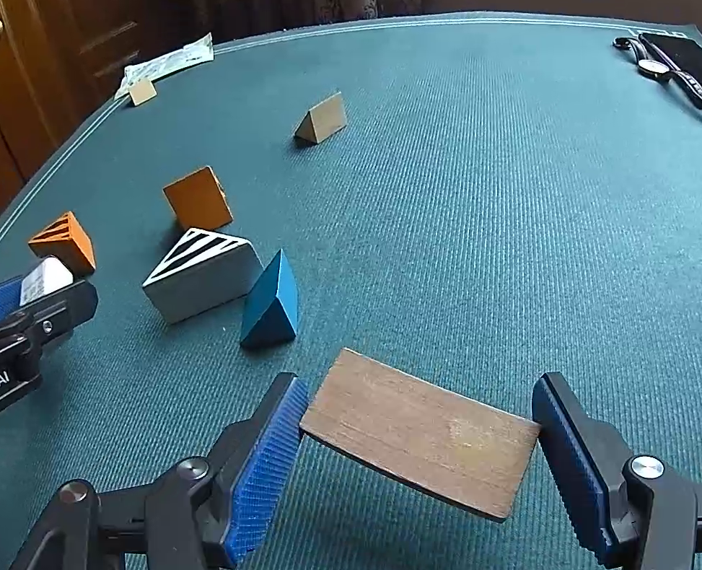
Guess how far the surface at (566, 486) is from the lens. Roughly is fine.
8 centimetres.
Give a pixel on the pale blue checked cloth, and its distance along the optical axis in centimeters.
I can't spot any pale blue checked cloth.
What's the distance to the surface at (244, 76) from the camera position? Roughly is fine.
43 centimetres.
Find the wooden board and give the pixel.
(420, 435)
